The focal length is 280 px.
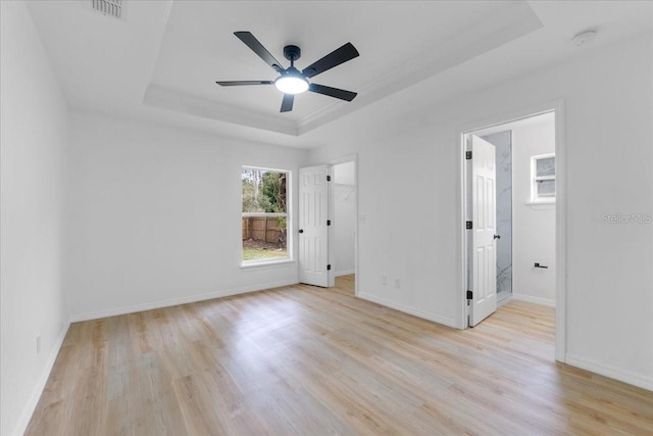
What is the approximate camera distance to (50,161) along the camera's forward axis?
8.08 ft

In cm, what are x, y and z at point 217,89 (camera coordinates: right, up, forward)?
(-127, 151, 333)

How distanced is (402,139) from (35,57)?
3504 mm

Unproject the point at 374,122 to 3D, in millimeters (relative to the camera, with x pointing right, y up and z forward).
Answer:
(655, 1296, 3836)

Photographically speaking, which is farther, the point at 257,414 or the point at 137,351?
the point at 137,351

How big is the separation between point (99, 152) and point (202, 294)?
7.55ft

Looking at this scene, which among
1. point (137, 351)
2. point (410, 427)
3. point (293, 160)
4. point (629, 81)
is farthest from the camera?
point (293, 160)

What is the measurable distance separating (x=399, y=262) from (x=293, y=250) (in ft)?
7.28

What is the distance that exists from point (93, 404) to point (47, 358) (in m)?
0.79

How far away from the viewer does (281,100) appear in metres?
3.64

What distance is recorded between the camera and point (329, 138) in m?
4.62

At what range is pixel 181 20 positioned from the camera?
7.07ft

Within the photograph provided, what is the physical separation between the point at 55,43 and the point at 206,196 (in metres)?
2.40

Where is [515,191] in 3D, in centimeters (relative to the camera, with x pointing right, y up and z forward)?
(292, 41, 438)

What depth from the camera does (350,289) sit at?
4875 mm

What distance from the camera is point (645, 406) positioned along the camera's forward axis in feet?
6.04

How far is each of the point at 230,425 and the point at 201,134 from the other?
3.81 meters

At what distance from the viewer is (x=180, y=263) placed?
4.08m

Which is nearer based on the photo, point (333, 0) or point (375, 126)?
point (333, 0)

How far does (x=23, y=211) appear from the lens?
5.91 ft

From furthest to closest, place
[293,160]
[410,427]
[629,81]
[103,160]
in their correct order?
[293,160] → [103,160] → [629,81] → [410,427]

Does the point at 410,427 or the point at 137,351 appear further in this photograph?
the point at 137,351

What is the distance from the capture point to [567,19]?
188 centimetres
